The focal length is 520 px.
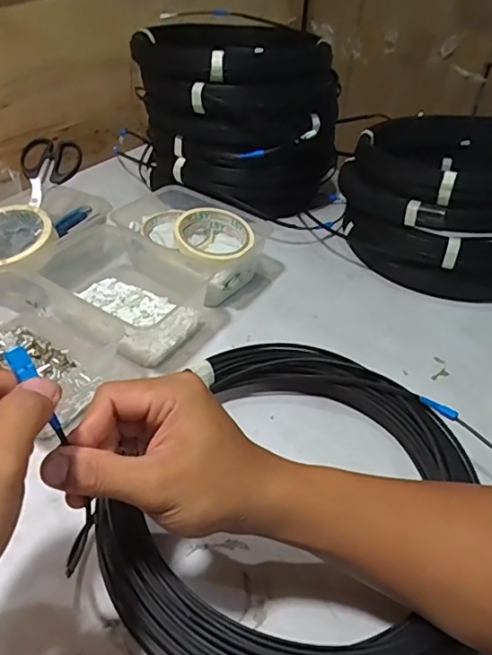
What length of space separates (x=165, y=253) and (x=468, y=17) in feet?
3.178

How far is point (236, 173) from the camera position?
713 millimetres

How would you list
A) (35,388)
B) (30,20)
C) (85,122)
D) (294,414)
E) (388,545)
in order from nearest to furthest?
(35,388) < (388,545) < (294,414) < (30,20) < (85,122)

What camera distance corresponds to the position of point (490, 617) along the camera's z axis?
290 mm

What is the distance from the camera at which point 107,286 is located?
0.605 meters

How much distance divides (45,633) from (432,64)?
1314mm

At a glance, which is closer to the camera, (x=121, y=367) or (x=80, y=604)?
(x=80, y=604)

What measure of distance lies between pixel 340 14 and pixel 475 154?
0.766 m

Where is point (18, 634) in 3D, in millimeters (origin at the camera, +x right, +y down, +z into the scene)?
(-148, 200, 338)

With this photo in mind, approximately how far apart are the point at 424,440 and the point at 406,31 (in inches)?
44.77

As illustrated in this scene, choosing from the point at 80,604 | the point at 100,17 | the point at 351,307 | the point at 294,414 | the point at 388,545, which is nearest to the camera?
the point at 388,545

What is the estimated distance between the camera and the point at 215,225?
2.093 feet

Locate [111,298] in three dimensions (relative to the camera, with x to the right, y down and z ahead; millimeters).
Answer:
(-152, -33, 589)

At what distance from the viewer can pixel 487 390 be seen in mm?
518

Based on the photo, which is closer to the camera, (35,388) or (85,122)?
(35,388)

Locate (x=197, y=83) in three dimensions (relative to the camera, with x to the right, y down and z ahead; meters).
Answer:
(-0.061, -0.303, 0.645)

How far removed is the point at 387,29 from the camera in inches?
48.71

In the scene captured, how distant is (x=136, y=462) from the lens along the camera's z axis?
0.272 m

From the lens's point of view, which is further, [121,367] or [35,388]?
[121,367]

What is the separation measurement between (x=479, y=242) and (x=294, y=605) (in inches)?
17.53

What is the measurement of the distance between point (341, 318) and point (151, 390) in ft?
1.141

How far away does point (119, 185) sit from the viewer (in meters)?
0.816

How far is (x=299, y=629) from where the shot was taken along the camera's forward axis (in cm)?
34.7
